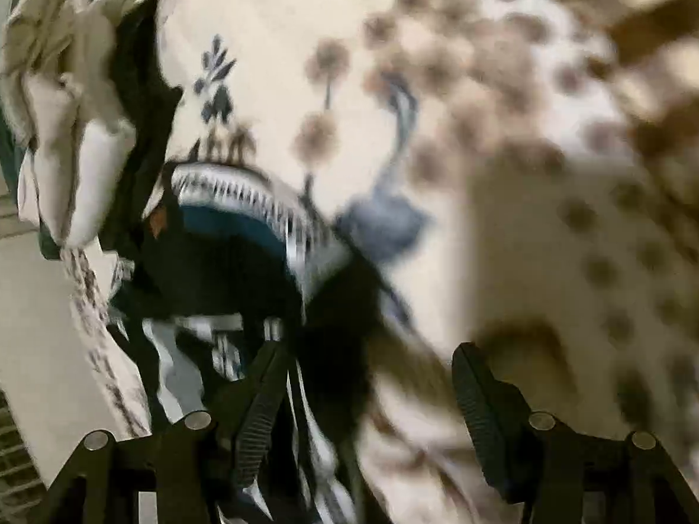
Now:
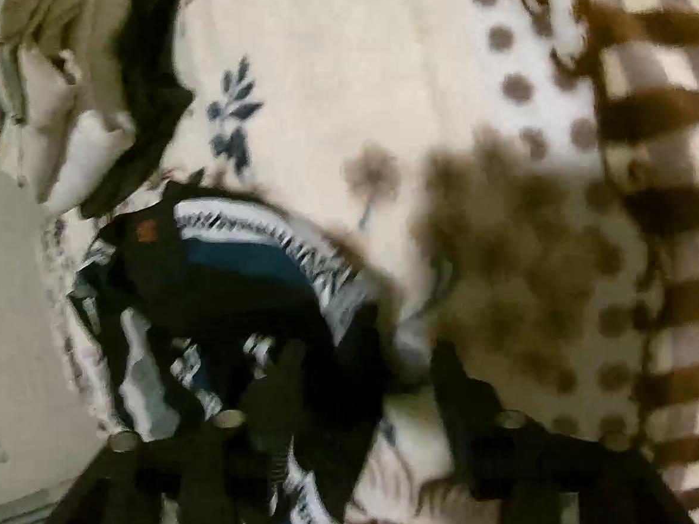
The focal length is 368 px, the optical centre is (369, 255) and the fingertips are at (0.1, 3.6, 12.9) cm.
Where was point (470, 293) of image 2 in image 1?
[429, 112]
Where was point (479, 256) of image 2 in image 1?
[425, 76]
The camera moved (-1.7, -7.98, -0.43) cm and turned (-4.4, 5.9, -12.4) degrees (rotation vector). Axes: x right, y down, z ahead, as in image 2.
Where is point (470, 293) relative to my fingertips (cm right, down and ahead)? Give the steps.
Match in image 1: (429, 112)
Lens distortion: small
Corrected for the turn = (429, 112) rotated by (4.4, -5.9, 12.4) degrees = (425, 94)
Disparity in y = 94 − 293 = -199 px
Pixels from centre = 94 − 255 = -161 px
Depth = (focal length × move down − pixels from centre × move ahead) / disparity = (368 × (-7.98) − (-161) × (-0.43)) / (-199) = (-2936.64 − 69.23) / (-199) = -3005.87 / (-199) = 15.1 cm
Right of the camera ≈ 4.3 cm
Down from the camera ≈ 1.6 cm
From the fingertips = (right, down, depth) − fingertips = (4.3, 1.6, 15.1) − (0.1, 3.6, 12.9) = (4.2, -2.0, 2.2) cm
Would the fingertips close on that exact spot? no
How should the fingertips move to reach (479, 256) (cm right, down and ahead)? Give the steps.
Match in image 1: (425, 76)
Lens distortion: too large to triangulate
Estimated depth ≈ 14.1 cm
Right of the camera = (x − centre x) × depth / focal length = (479 − 369) × 14.1 / 368 = 4.2 cm
Down from the camera = (y − centre y) × depth / focal length = (256 − 255) × 14.1 / 368 = 0.0 cm
From the fingertips = (right, down, depth) − fingertips = (4.2, 0.0, 14.1) − (0.1, 3.6, 12.9) = (4.1, -3.6, 1.2) cm
Would the fingertips close on that exact spot? no
